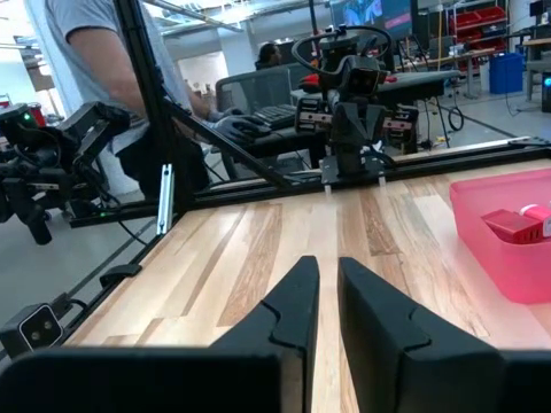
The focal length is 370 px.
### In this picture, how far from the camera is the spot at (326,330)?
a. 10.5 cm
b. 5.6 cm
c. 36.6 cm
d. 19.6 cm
c

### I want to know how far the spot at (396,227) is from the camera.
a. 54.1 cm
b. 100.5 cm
a

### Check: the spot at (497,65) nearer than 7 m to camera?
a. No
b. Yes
b

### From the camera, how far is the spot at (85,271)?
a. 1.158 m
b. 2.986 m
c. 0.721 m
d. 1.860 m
b

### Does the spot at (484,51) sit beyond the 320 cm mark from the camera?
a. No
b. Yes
b

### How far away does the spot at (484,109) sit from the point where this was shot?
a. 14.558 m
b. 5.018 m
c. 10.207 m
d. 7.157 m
b

